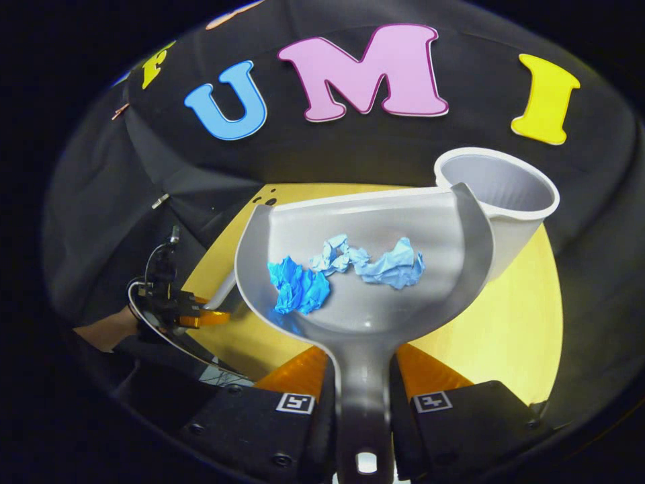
From the camera's point of view, is the spot at (428, 218) more than 3 in away?
A. No B. Yes

B

Is the spot at (409, 405) less than 1.3 in from the camera?
A. No B. Yes

A

For the spot at (441, 199) and the spot at (331, 398), how much farther from the camera is the first?
A. 2.2 in B. 3.5 in

B

the spot at (399, 207) further from lens than the spot at (377, 398)
A. No B. Yes

B

Range to the spot at (407, 398)?
A. 2.4 in B. 1.5 in C. 0.9 in

A

